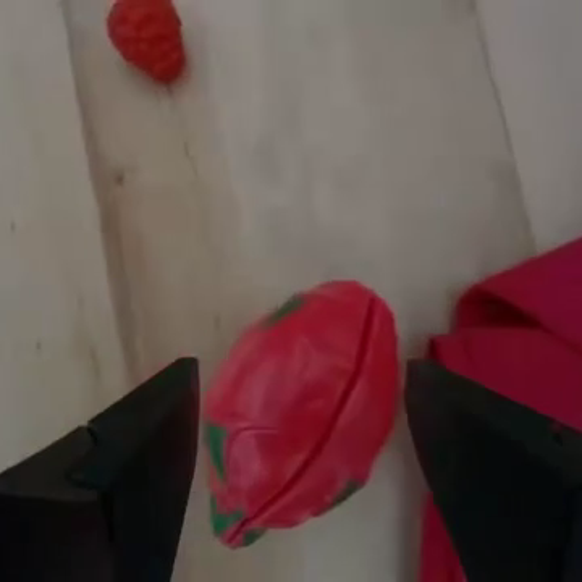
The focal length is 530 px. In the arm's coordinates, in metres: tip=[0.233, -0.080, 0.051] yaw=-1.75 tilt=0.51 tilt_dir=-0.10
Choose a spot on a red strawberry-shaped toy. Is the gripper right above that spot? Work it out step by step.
Red strawberry-shaped toy: at (299, 409)
Where the gripper would land: (302, 387)
Offset right in the picture ≈ 0.000 m
Offset up in the picture ≈ -0.005 m
Picture right, in the arm's axes = (cos(yaw), sin(yaw)) = (cos(-1.75), sin(-1.75)) = (-0.178, -0.984)
Picture up, in the arm's axes = (-sin(yaw), cos(yaw)) = (0.984, -0.178)
Move = offset right × picture right + offset up × picture up = 0.000 × (-0.178, -0.984) + (-0.005) × (0.984, -0.178) = (-0.005, 0.001) m
Goal = tip + move = (0.233, -0.080) + (-0.005, 0.001) = (0.228, -0.079) m
Length of the move = √((-0.005)² + 0.001²) = 0.005 m
Lined up (within 0.02 m)? 0.005 < 0.02, so yes
